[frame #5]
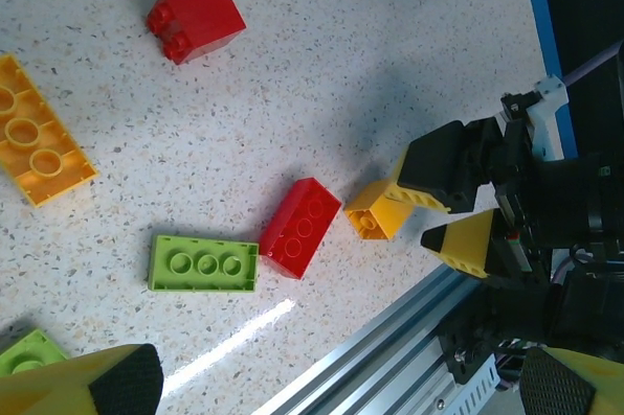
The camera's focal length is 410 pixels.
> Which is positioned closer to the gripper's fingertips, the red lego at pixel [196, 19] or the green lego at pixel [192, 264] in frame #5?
green lego
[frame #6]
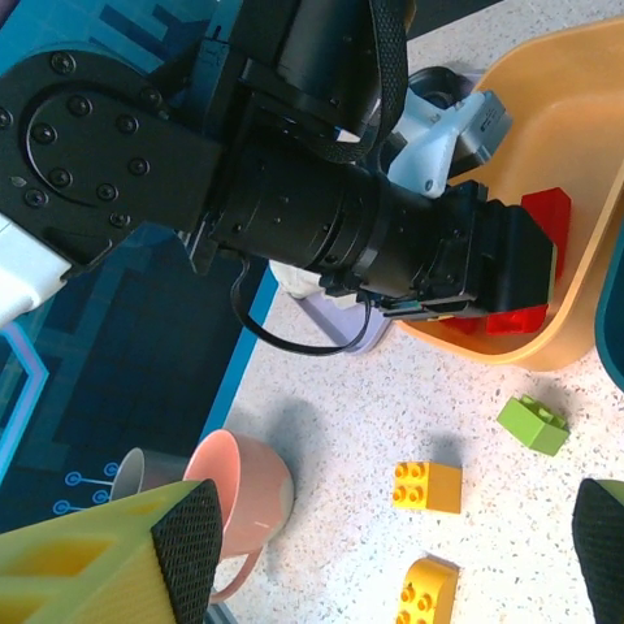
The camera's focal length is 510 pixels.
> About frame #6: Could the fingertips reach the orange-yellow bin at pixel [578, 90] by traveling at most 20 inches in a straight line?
Yes
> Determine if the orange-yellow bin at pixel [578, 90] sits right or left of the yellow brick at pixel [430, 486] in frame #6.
right
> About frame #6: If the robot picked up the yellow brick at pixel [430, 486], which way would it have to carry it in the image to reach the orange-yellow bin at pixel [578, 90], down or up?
up
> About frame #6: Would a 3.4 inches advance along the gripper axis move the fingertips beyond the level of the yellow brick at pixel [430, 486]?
No
